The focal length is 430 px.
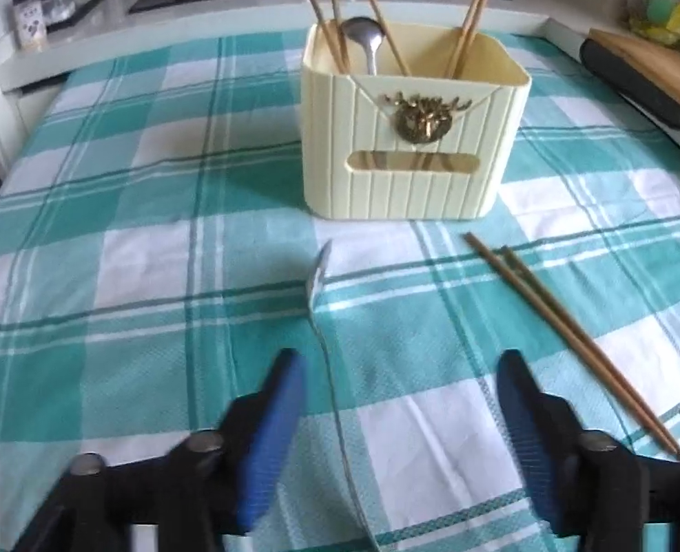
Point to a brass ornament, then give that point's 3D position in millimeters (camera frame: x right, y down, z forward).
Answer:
(415, 138), at (50, -93, 275)

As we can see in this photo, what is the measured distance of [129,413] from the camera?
0.761ft

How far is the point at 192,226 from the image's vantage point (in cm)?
33.0

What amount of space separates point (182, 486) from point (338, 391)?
185 millimetres

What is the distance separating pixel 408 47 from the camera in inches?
13.07

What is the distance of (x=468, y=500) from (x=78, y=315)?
28.7cm

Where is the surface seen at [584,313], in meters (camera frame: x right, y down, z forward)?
(0.181, 0.031, 0.280)

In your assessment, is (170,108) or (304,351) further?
(170,108)

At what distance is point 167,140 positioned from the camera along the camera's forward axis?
1.356 feet

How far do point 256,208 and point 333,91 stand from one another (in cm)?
12.8

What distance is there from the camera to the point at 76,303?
0.281 m

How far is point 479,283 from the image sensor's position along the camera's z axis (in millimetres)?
299

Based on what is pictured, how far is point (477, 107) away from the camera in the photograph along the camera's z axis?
25.6 cm

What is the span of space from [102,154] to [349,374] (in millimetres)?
360

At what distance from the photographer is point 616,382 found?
0.239 m

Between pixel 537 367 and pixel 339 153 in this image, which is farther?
pixel 339 153

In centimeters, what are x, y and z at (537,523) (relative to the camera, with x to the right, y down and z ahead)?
(10.3, 14.0, 18.8)

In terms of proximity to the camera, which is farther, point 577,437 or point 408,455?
point 408,455

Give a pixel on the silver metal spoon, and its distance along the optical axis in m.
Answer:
(333,386), 0.249 m
